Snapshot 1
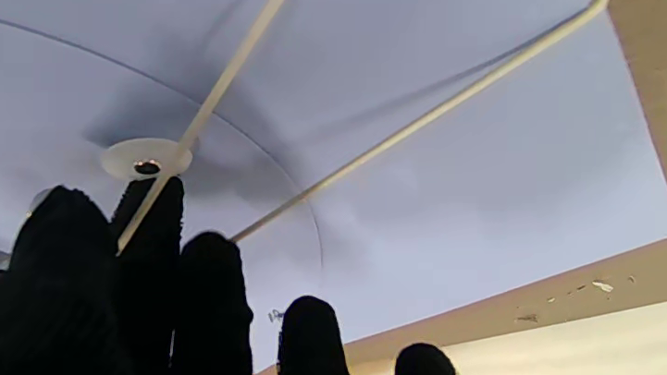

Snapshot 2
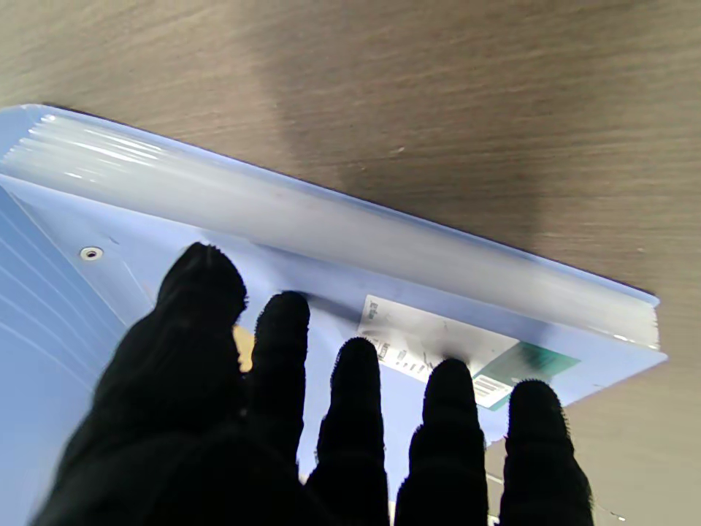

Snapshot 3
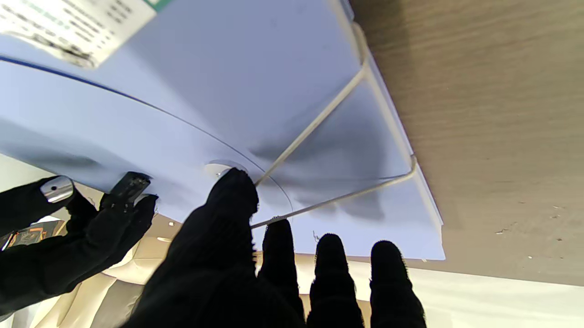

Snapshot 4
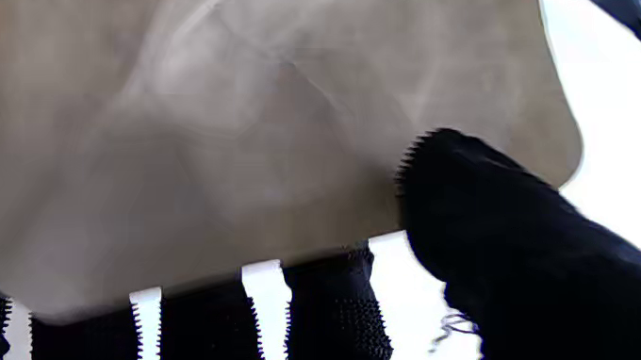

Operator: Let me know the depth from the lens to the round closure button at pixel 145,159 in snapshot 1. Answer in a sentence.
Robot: It's roughly 12.1 cm from the lens.
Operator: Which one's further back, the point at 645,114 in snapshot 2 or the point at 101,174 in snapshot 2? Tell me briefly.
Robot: The point at 101,174 in snapshot 2.
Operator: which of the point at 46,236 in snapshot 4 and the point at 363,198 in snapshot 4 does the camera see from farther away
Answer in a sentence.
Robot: I'd go with the point at 363,198 in snapshot 4.
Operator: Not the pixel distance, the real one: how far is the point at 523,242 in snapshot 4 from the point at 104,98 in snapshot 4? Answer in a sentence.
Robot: The distance is about 6.8 cm.
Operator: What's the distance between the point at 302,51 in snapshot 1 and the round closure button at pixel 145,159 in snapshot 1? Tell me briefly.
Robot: Close to 4.8 cm.
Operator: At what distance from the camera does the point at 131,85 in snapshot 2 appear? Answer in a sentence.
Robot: It's about 13.9 cm away.
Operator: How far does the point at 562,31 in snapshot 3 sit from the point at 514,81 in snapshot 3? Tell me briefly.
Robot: About 1.9 cm.
